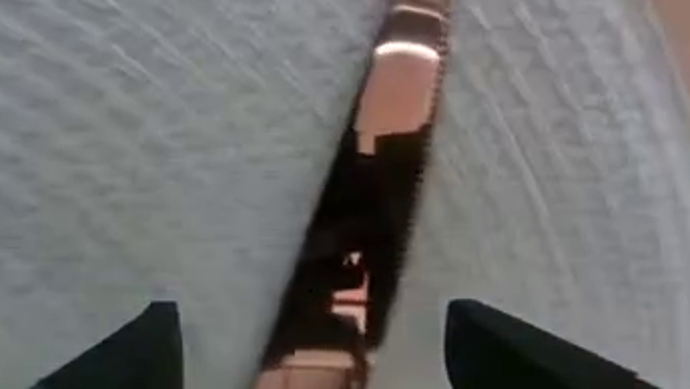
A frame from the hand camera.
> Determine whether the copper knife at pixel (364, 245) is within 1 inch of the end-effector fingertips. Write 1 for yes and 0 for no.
1
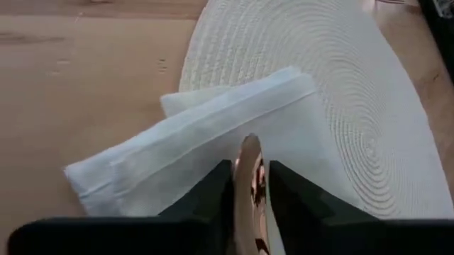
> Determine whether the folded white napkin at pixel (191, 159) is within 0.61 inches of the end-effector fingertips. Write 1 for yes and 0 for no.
0
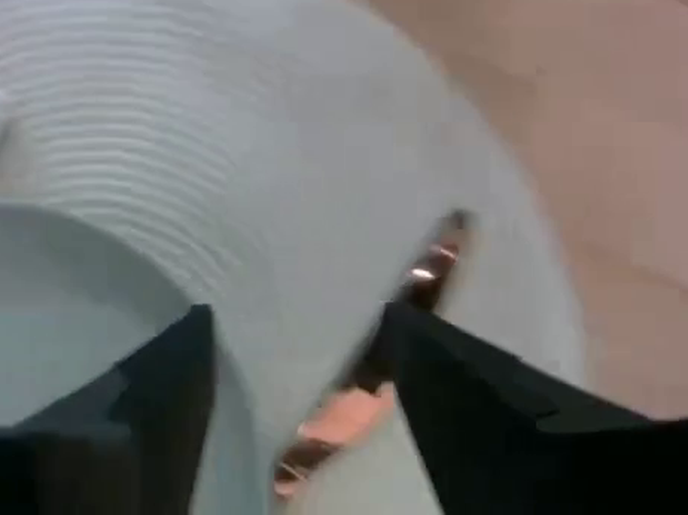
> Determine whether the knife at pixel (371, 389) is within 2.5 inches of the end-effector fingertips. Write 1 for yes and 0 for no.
0
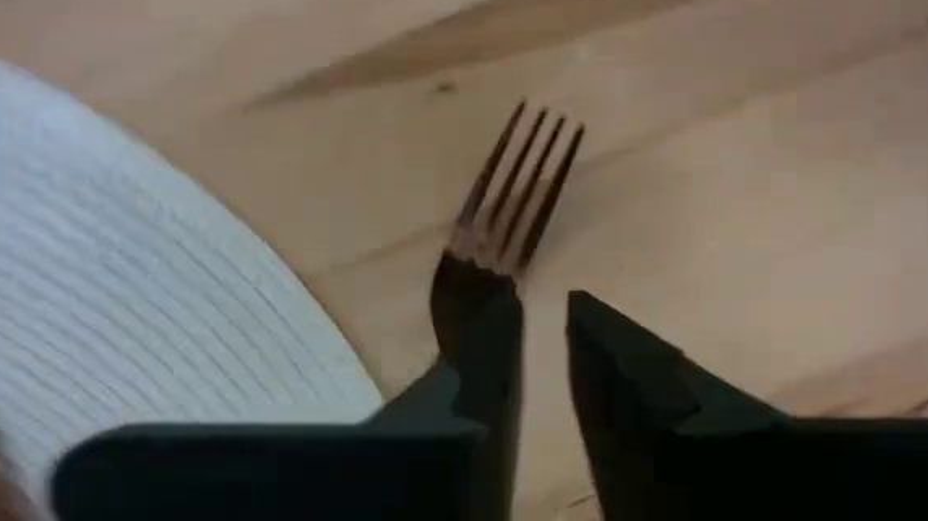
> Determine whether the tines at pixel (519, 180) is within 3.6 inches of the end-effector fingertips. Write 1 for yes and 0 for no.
1
